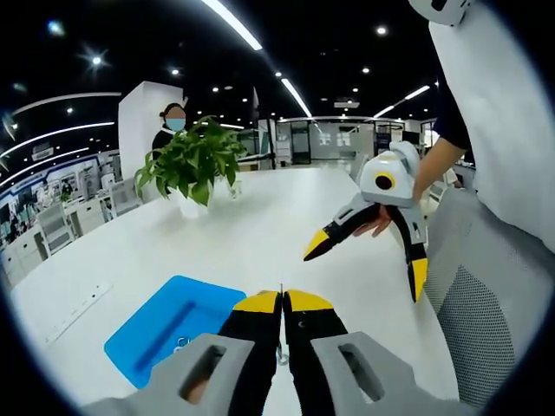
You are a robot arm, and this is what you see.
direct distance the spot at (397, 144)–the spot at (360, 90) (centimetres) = 544.7
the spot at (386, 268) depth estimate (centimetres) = 27.9
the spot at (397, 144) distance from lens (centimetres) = 20.5
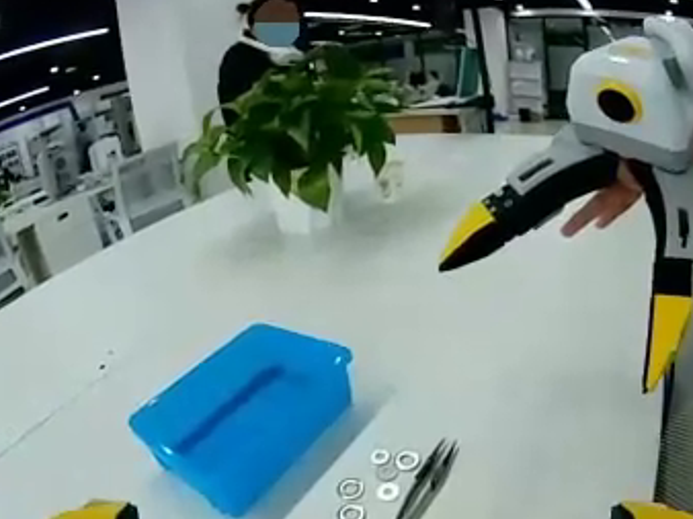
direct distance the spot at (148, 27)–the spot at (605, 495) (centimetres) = 398.4
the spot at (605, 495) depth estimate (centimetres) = 22.5
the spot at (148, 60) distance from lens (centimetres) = 316.0
